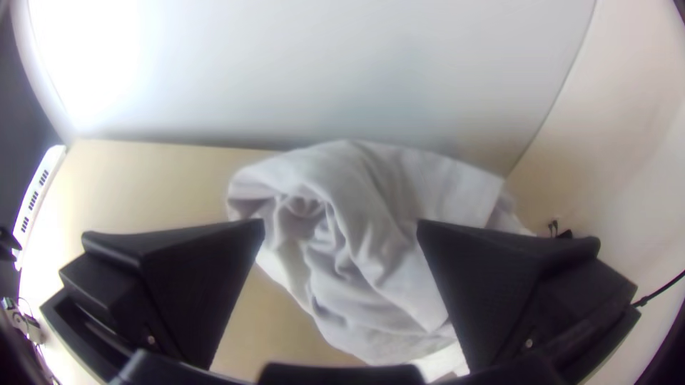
Determine the distance from the surface at (464, 147) to the surface at (215, 271). In inches, please.
Answer: 23.7 inches.
How far from the surface at (170, 198) is the surface at (256, 309) in inches?
Answer: 10.4 inches.
what is distance of the surface at (256, 309) to the camera
In inches, please.
Answer: 10.8 inches.
Between the surface at (178, 73) and the surface at (215, 271), which is further from where the shot was taken?
Answer: The surface at (178, 73).
How far into the scene is the surface at (184, 83), counting from the camera in inches?
Answer: 17.9 inches.
Under 40 inches from the camera, the surface at (464, 147)? (Y/N)
Answer: Y.
